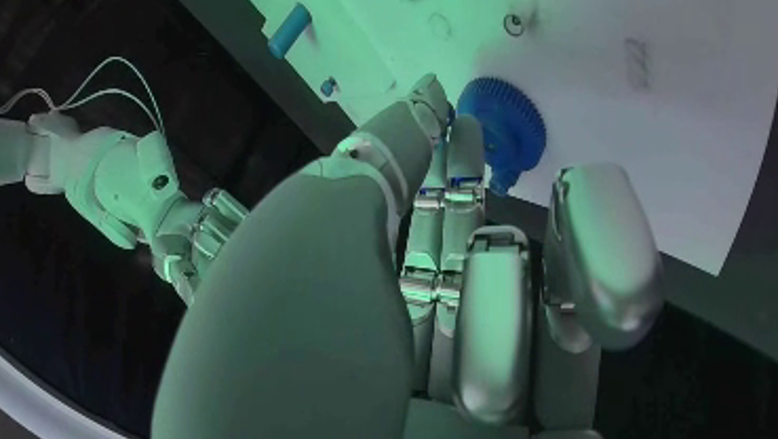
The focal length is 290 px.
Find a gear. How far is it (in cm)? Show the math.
Location: (500, 129)
Edge pixels: (484, 77), (524, 172)
Apparent span = √((524 - 484)² + (172 - 77)²) = 103 px
Real span ≈ 5.3 cm
Depth = focal length · real span / apparent span = 290 · 5.3 / 103 = 14.9 cm
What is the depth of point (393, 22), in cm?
16.5
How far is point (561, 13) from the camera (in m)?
0.09
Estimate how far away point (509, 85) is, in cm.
14.1
